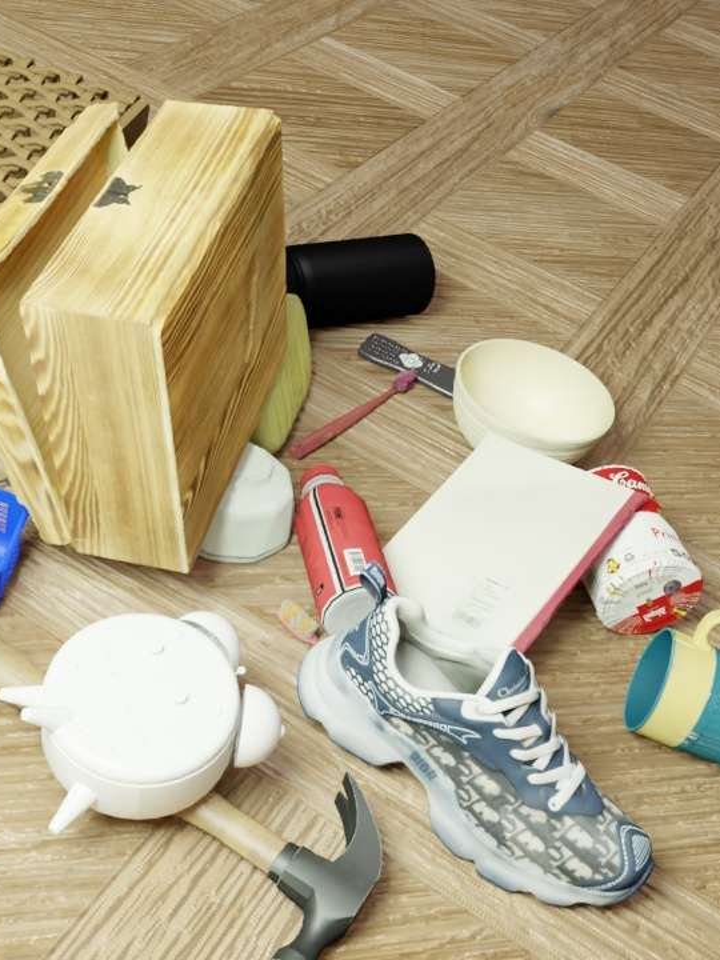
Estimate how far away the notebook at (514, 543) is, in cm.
99.0
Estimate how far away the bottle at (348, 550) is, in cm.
97.5
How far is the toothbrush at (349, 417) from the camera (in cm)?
115.1
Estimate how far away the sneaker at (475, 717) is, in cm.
81.7
